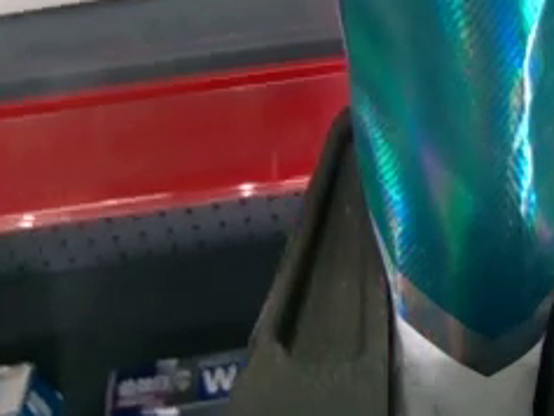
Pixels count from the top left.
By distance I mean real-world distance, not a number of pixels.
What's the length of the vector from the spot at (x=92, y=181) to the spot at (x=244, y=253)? Close to 48 centimetres.
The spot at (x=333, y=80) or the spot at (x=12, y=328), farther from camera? The spot at (x=12, y=328).
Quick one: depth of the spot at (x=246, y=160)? Approximately 24 centimetres.
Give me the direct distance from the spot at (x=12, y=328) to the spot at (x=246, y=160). ~55 centimetres
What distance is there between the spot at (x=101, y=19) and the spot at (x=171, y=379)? Looks like 38 centimetres.
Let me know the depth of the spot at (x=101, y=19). The spot at (x=101, y=19) sits about 26 centimetres away.
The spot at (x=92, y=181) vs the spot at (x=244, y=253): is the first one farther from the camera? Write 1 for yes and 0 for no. 0
